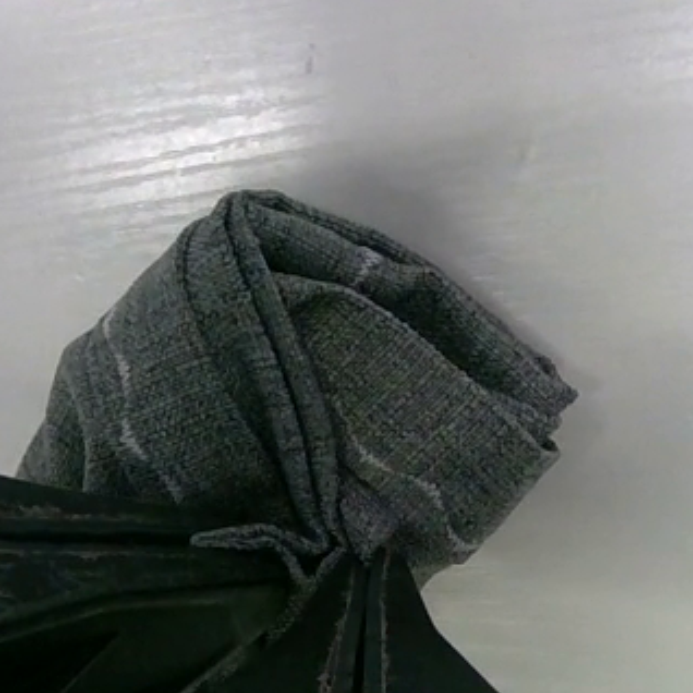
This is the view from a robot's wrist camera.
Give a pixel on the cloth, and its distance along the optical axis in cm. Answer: (336, 395), 14.4 cm
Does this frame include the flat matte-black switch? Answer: No
